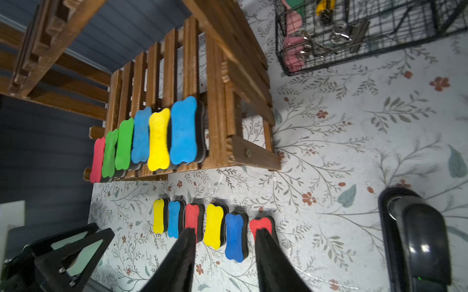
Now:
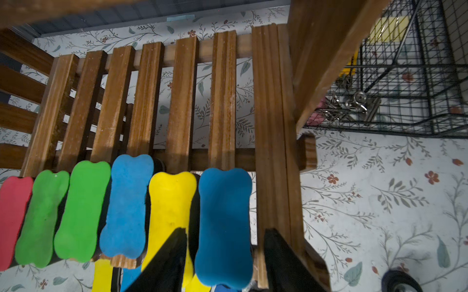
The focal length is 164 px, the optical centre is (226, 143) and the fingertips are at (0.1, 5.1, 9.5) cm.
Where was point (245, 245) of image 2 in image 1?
[193, 138]
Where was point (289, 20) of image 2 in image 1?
out of view
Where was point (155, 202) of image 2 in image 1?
[151, 129]
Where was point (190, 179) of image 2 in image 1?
[167, 111]
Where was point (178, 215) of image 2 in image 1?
[162, 132]
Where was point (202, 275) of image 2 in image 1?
[173, 159]
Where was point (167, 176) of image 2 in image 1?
[156, 113]
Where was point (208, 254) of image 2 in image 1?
[176, 148]
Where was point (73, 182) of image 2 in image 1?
[119, 132]
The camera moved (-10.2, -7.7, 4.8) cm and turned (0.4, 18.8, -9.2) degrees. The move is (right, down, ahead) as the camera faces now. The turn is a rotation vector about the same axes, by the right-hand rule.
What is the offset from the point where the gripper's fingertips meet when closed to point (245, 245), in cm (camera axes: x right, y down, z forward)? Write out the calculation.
In image 1: (193, 138)
Lens distortion: small
Corrected for the turn = (193, 138) rotated by (-0.4, -18.8, 9.2) degrees = (132, 128)
Parallax in y = 128 - 245 = -117 px
Pixels from centre = 128 - 143 = -15 px
Depth = (focal length * move down - pixels from centre * move ahead) / parallax = (164 * (-7.7) - (-15) * 4.8) / (-117) = (-1262.8 - (-72)) / (-117) = -1190.8 / (-117) = 10.2 cm
Right of the camera: about 1.2 cm
Down from the camera: about 6.0 cm
From the fingertips = (right, down, depth) - fingertips = (1.2, 6.0, 10.2) - (0.1, 5.1, 9.5) = (1.1, 0.9, 0.7) cm
Would the fingertips close on that exact spot? maybe
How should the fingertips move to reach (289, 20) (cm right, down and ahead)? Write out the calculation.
In image 1: out of view, so can't triangulate
Depth by eye: about 15.5 cm
Right of the camera: about 6.0 cm
Down from the camera: about -10.8 cm
From the fingertips = (right, down, depth) - fingertips = (6.0, -10.8, 15.5) - (0.1, 5.1, 9.5) = (5.9, -15.9, 6.0) cm
Would the fingertips close on that exact spot? no
